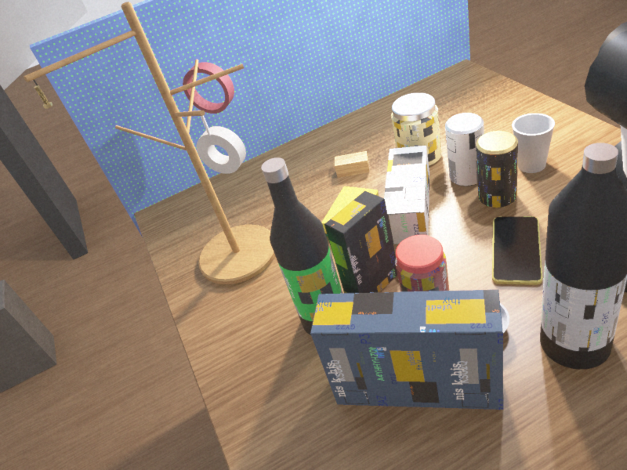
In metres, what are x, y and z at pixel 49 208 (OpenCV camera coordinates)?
(-1.078, -0.107, 2.240)

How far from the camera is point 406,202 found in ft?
3.033

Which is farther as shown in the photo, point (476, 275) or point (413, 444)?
point (476, 275)

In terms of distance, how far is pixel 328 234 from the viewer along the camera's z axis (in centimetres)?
79.8

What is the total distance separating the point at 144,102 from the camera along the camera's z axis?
1100 millimetres

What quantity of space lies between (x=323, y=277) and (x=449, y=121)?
1.340 ft

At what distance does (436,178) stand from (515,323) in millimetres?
370

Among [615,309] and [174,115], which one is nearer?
[615,309]

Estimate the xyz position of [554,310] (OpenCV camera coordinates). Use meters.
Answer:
(0.293, 0.092, 0.666)

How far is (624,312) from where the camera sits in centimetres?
75.6

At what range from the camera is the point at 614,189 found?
54.6 centimetres

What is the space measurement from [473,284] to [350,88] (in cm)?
63.0

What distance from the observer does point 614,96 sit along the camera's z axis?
61.3 centimetres

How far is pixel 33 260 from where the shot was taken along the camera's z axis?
8.140 ft

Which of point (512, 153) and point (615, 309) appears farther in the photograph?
point (512, 153)

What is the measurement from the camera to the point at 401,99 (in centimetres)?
106.9

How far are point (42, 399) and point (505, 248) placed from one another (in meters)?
1.659

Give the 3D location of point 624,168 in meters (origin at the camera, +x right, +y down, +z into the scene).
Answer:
(0.399, -0.085, 0.703)

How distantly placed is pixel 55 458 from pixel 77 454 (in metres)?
0.072

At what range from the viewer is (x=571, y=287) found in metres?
0.618

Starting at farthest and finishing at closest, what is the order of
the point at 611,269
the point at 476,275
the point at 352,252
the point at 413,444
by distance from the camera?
1. the point at 476,275
2. the point at 352,252
3. the point at 413,444
4. the point at 611,269

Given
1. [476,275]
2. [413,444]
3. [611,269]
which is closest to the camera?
[611,269]

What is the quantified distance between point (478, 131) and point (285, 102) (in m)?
0.467
